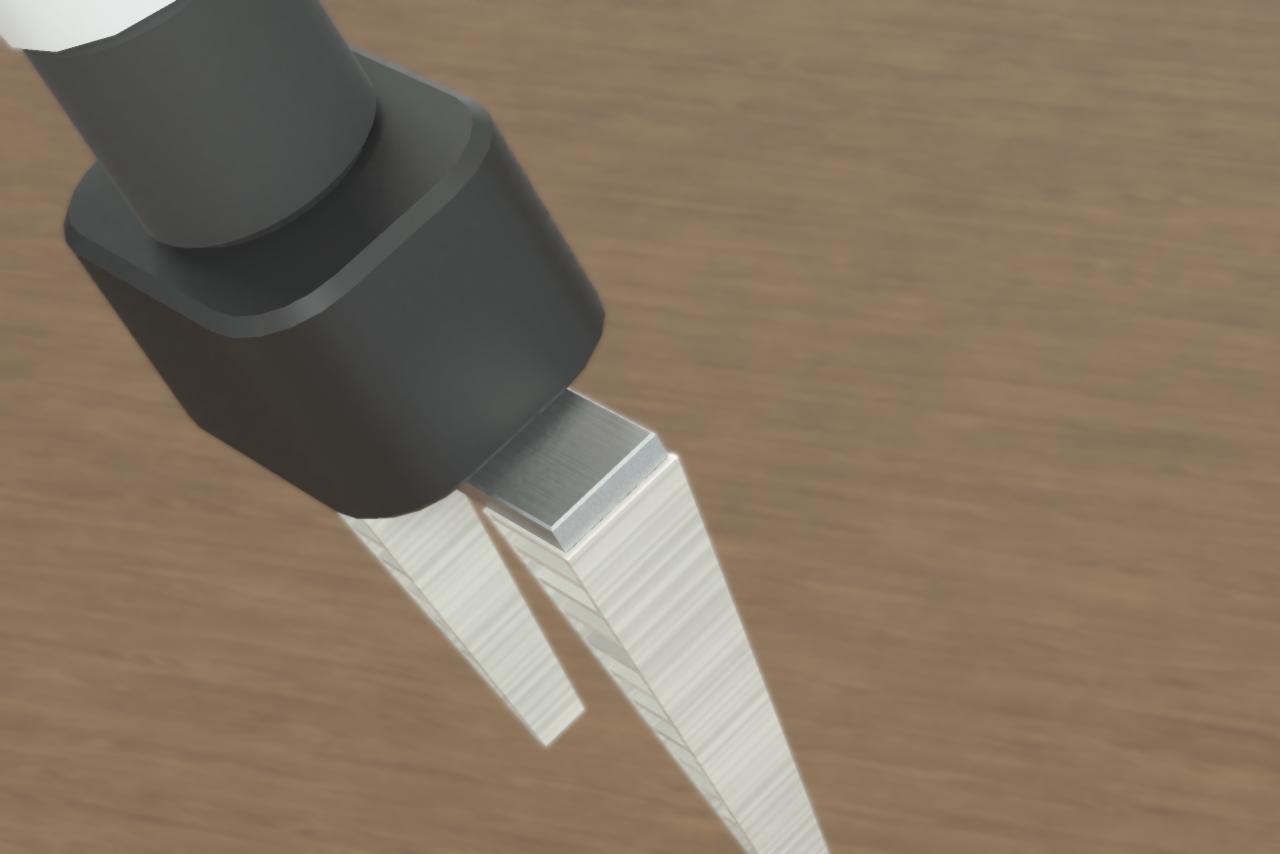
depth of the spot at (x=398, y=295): 0.647 metres.
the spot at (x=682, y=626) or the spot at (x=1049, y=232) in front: The spot at (x=682, y=626).
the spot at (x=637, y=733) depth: 2.552 metres.
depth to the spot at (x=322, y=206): 0.658 metres.
